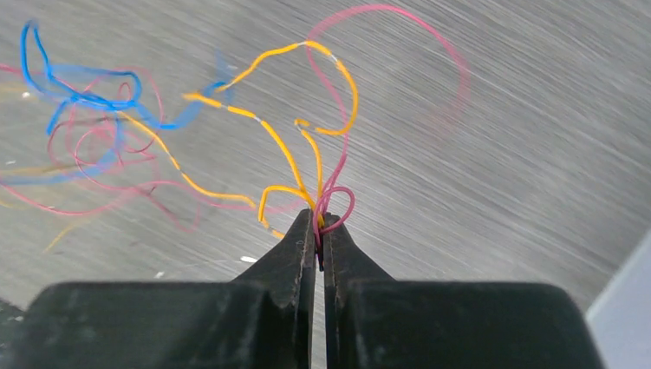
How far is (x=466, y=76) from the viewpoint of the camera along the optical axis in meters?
0.29

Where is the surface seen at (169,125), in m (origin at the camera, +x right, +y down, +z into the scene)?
(-0.130, -0.049, 0.310)

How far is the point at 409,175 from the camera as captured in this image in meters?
0.31

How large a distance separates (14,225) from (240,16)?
27.4 centimetres

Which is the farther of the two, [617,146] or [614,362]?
[614,362]

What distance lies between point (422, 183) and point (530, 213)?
0.313ft

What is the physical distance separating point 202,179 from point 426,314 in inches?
12.13

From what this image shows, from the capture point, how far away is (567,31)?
0.28 m

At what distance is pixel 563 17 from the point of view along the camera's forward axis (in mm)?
281

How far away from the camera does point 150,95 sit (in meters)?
0.30

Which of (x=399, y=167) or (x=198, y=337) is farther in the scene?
(x=399, y=167)

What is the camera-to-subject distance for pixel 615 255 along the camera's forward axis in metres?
0.32

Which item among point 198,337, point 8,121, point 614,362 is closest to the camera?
point 198,337

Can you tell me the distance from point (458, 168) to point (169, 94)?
9.66 inches

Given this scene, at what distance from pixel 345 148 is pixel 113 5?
8.48 inches

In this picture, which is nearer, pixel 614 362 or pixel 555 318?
pixel 555 318

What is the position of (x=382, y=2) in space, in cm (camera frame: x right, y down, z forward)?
(4.4, -14.0, 28.3)

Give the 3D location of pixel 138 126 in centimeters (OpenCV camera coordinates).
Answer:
(-15.6, -4.8, 31.1)

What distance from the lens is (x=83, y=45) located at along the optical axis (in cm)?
29.8

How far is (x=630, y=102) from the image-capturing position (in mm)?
293

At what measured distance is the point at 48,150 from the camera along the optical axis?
0.32 m

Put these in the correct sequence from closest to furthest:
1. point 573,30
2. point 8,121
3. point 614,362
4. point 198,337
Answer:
1. point 198,337
2. point 573,30
3. point 8,121
4. point 614,362

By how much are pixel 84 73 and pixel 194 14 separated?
10.4 cm
